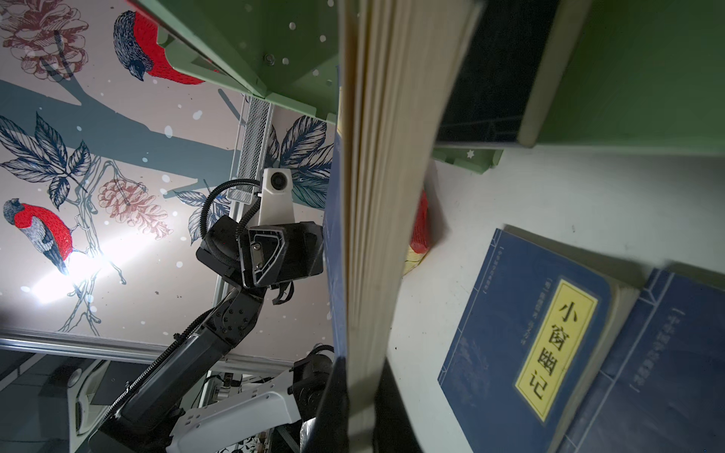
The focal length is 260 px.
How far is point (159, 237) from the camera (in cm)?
64.5
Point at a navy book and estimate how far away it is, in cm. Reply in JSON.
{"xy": [534, 331], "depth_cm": 20.4}
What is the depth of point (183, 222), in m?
0.645
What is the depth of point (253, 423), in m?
0.406
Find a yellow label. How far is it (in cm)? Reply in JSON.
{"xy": [565, 324], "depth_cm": 18.1}
